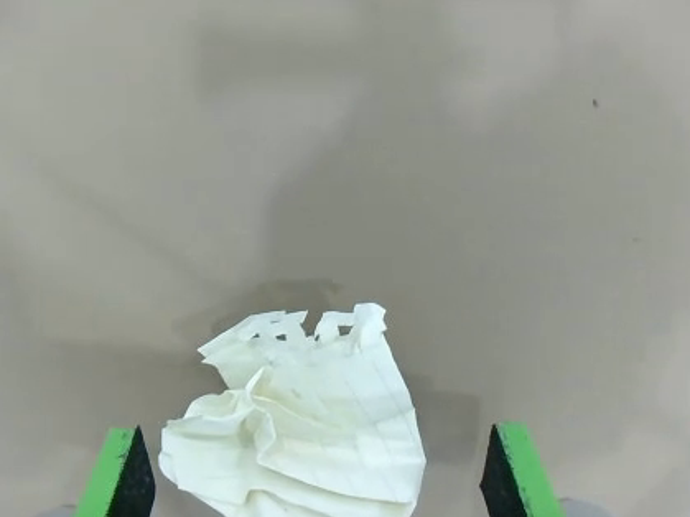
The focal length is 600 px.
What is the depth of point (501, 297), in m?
0.14
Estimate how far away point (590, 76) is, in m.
0.12
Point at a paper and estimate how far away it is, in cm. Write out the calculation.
Location: (305, 453)
Edge pixels: (172, 480), (412, 408)
Size in the image = √((412 − 172)² + (480 − 408)²) = 251 px
True size ≈ 5.8 cm
Depth = focal length × true size / size in the image = 600 × 5.8 / 251 = 13.9 cm
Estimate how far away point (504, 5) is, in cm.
11.6
